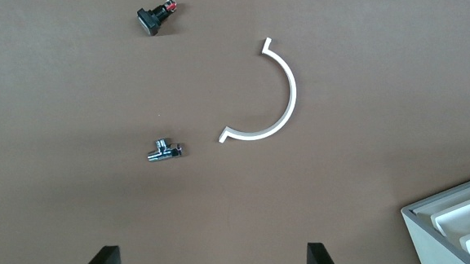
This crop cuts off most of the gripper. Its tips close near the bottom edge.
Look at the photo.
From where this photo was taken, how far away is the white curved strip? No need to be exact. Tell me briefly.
Estimated at 55 centimeters.

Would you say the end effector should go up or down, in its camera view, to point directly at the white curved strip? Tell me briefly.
Shift up.

